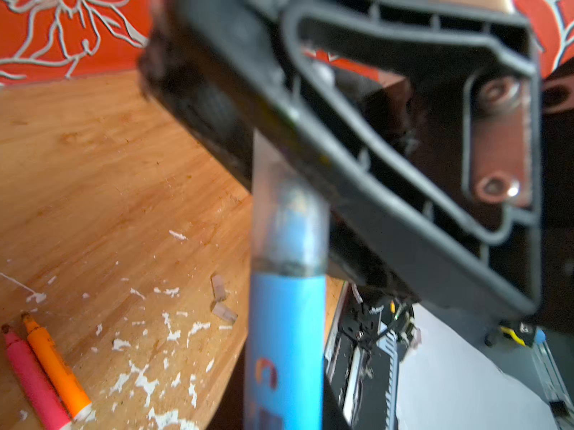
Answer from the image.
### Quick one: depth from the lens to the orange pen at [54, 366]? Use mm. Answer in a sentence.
It's roughly 235 millimeters from the lens.

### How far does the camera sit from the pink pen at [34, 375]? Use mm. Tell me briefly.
Around 226 millimeters.

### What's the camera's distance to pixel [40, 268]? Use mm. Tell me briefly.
Around 283 millimeters.

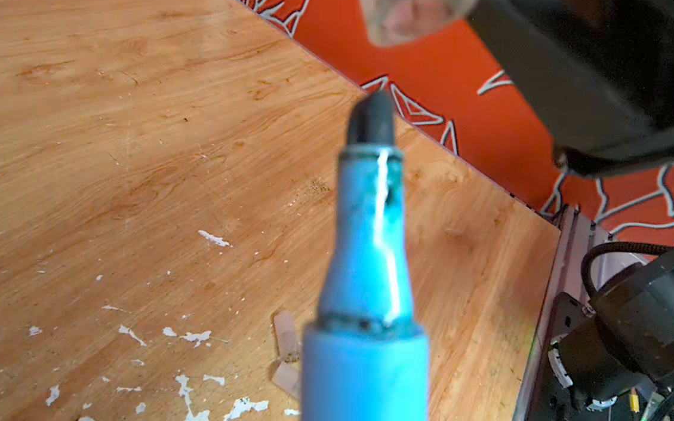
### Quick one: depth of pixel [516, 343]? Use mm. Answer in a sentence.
It's roughly 392 millimeters from the lens.

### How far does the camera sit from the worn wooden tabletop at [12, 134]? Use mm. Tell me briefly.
Around 363 millimeters.

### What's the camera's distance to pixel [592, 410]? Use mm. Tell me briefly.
Around 359 millimeters.

